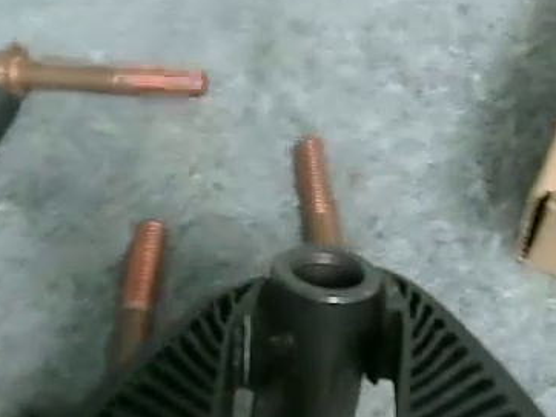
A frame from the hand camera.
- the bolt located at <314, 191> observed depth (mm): 209
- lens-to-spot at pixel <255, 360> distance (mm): 122
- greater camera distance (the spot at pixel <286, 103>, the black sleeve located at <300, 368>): spot at pixel <286, 103>
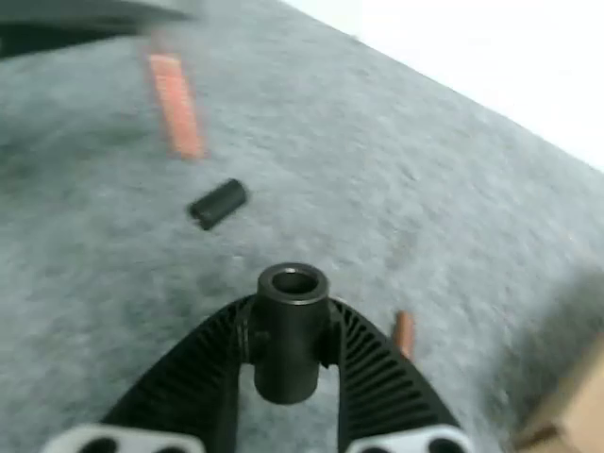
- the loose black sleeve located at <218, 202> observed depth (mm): 238
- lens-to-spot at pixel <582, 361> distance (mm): 227
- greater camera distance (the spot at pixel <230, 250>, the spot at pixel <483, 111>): spot at pixel <483, 111>
